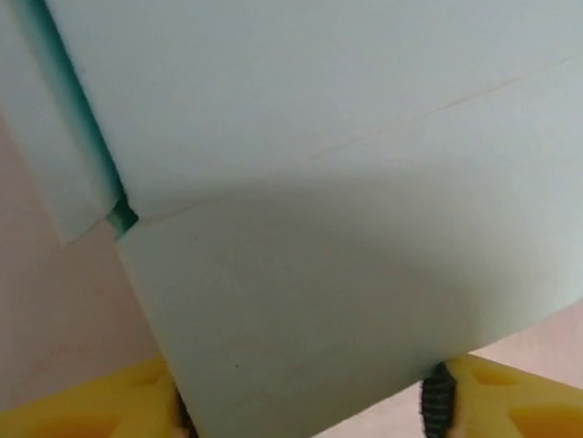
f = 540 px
Q1. How distant is point (494, 404) from point (17, 296)?
Options: 2 inches | 1 inch | 3 inches
A1. 3 inches

Q2. Quick check: how far is point (353, 178) from point (148, 247)? Round it.
A2. 1 inch.

Q3. need distance the paper box @ (351, 125) to point (463, 258)
Round it.
A3. 1 inch.

Q4. Tell me if the paper box @ (351, 125) is nearer to the camera than 7 inches.
Options: No | Yes
A4. Yes

Q5. Estimate depth: point (415, 122).
Options: 3 inches | 1 inch
A5. 3 inches

Q6. Point (463, 258) vs point (17, 296): is the first one farther from the camera?
Options: No | Yes
A6. No

